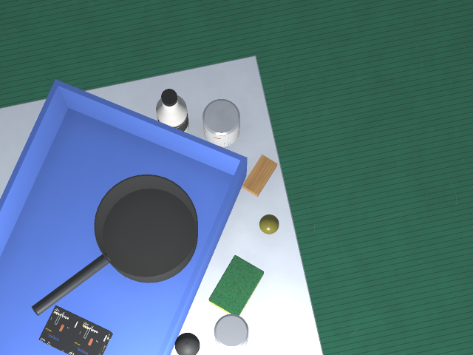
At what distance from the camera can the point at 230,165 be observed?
2626 millimetres

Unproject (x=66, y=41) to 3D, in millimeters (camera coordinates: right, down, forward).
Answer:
(-459, -367, 3607)

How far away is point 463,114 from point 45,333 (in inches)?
57.62

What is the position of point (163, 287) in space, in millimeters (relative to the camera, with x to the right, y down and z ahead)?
(-145, 218, 2665)

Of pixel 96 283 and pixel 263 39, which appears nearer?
pixel 96 283

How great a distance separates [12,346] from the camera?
2640 mm

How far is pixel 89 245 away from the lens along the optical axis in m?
2.681

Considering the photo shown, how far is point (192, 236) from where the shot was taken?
8.798 ft

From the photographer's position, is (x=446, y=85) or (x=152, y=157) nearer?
(x=152, y=157)

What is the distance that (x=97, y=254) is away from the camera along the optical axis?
105.42 inches

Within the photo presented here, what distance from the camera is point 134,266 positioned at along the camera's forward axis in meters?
2.669

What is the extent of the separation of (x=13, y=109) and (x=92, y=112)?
0.589 feet

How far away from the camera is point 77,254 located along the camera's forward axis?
105.40 inches

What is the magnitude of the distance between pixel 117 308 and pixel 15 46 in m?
1.181

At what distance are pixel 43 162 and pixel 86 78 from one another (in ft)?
2.956

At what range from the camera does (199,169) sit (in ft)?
8.902
